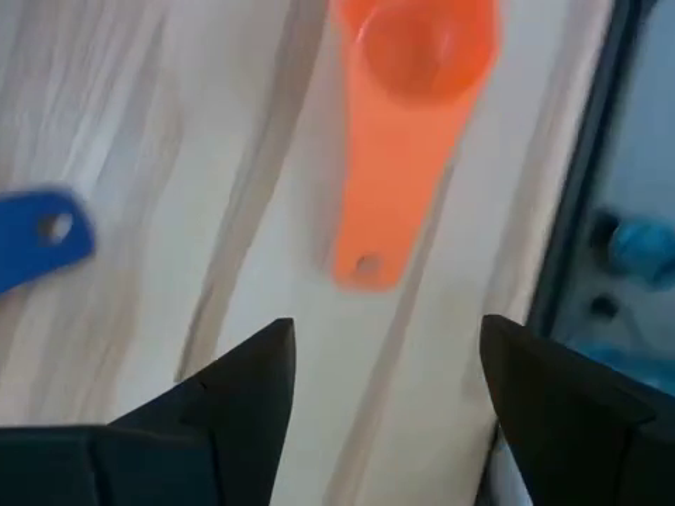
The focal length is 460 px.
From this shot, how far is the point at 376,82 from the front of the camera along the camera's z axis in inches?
6.66

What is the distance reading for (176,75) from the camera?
7.08 inches

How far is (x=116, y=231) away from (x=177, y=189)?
0.093 ft

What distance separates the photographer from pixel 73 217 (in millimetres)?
171

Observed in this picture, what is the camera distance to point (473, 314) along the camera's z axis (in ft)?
0.683

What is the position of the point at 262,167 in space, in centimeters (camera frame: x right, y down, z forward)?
(-3.1, -3.5, 18.7)

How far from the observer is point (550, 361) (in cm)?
7.7

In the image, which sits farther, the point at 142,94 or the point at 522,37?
the point at 522,37

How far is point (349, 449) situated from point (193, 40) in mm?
182

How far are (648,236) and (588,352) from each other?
67 mm

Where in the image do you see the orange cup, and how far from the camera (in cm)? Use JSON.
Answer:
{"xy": [411, 85], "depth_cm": 17.7}

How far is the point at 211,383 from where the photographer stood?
0.071 meters

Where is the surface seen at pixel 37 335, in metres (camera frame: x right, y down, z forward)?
(-0.113, 0.031, 0.172)

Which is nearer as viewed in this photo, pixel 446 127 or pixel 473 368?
pixel 446 127

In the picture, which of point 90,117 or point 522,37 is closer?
point 90,117

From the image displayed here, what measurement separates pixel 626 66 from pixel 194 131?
208 millimetres

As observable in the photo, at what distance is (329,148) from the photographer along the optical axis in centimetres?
19.3

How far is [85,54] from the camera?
17.3 cm
